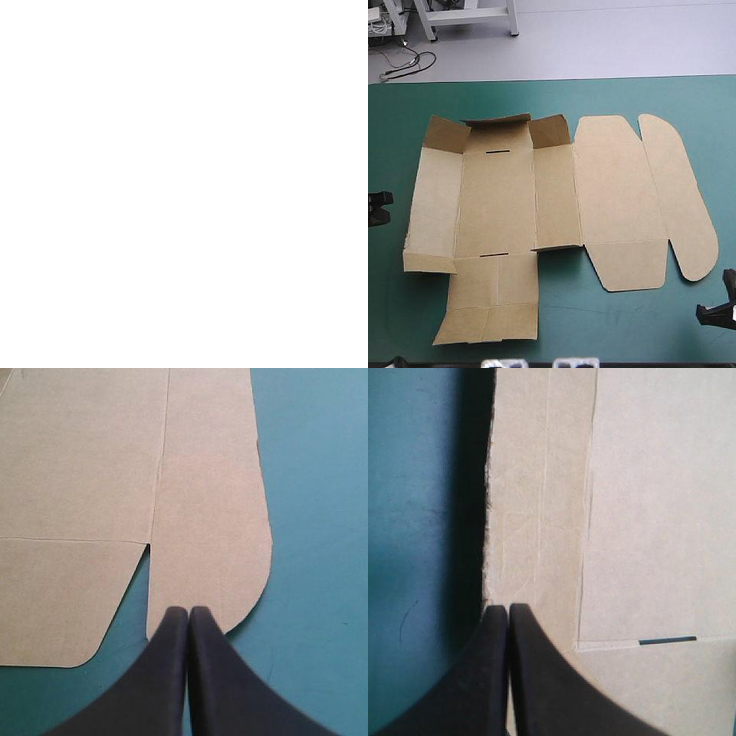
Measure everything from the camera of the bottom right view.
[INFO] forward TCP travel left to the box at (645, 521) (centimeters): 16.3
